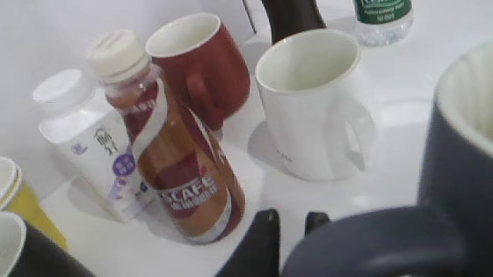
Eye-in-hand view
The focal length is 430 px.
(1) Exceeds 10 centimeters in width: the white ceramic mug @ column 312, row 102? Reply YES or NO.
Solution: NO
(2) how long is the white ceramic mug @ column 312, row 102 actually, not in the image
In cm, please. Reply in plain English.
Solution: About 12.0 centimeters.
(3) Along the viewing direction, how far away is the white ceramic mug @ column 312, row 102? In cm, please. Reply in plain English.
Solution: The white ceramic mug @ column 312, row 102 sits about 29.3 centimeters away.
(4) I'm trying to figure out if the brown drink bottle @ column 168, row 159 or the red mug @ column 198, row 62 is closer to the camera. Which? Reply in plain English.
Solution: The brown drink bottle is in front.
